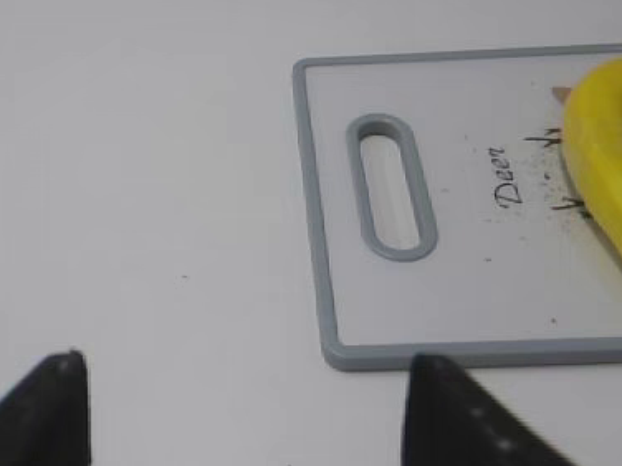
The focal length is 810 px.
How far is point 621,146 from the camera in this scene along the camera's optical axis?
44.8 cm

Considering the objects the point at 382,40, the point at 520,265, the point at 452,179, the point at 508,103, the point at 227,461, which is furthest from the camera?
the point at 382,40

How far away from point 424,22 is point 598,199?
20.5 cm

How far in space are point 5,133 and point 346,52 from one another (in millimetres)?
232

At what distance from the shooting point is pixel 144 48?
552 mm

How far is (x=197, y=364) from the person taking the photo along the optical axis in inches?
15.66

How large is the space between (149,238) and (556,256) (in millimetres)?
217

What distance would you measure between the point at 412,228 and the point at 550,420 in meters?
0.120

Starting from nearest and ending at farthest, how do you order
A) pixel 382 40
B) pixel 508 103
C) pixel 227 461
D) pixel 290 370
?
pixel 227 461 < pixel 290 370 < pixel 508 103 < pixel 382 40

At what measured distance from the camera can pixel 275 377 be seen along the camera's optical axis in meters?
0.395

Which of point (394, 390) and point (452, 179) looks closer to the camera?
point (394, 390)

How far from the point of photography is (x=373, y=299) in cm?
42.1

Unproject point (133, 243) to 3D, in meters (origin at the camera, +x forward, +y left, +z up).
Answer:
(0.442, 0.098, -0.006)

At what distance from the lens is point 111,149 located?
488mm

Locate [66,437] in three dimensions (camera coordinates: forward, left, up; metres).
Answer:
(0.103, 0.031, -0.026)

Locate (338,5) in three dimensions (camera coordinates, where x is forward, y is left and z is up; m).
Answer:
(0.587, -0.020, 0.165)

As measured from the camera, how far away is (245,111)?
514mm

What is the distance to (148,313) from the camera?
0.415 m

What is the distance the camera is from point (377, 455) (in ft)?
1.224

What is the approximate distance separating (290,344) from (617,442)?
0.498 feet

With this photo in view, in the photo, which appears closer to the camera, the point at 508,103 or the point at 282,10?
the point at 508,103

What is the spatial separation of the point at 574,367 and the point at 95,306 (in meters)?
0.238
